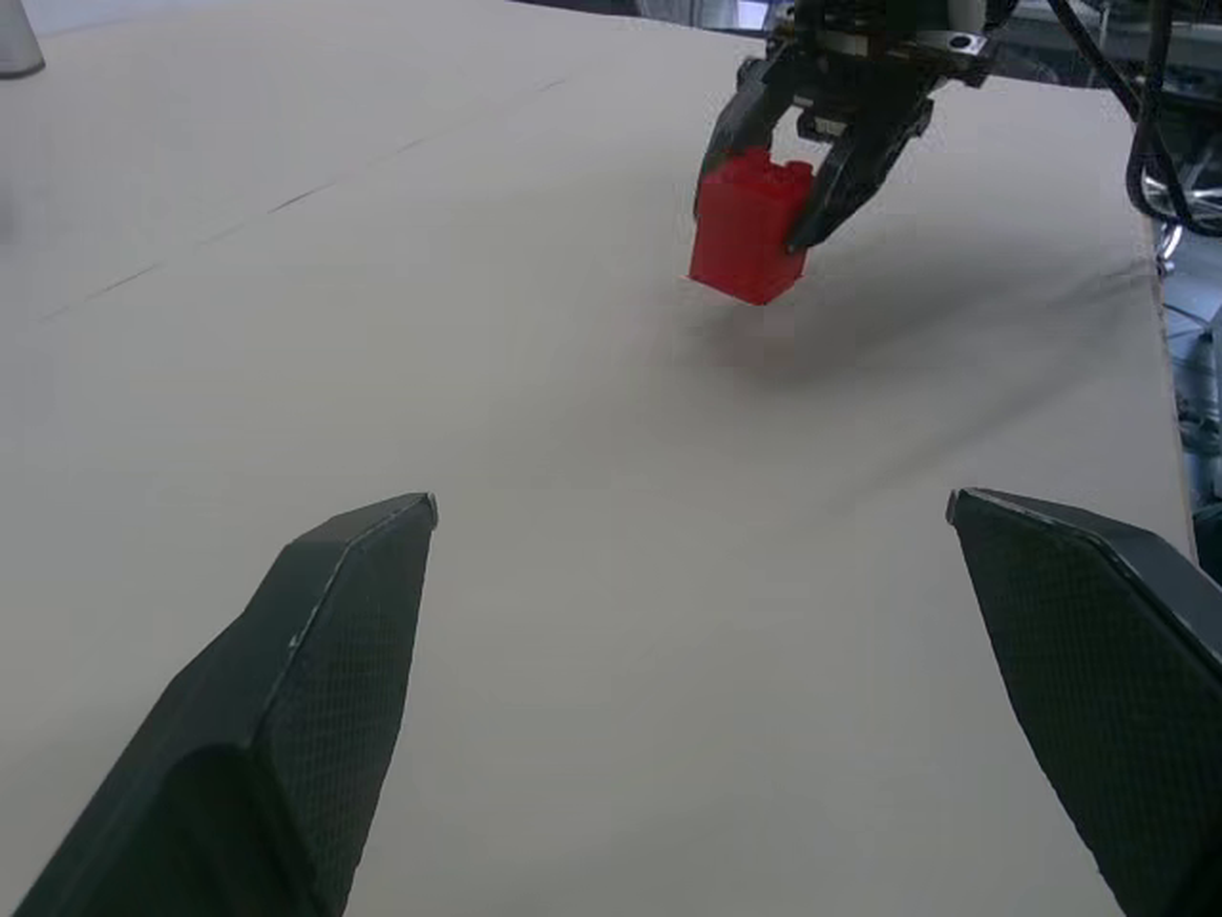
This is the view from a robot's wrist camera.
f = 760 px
[INFO] width (the red cube) (m): 0.03
[INFO] the red cube end-to-end length (m): 0.06
[INFO] the red cube distance to camera (m): 0.27
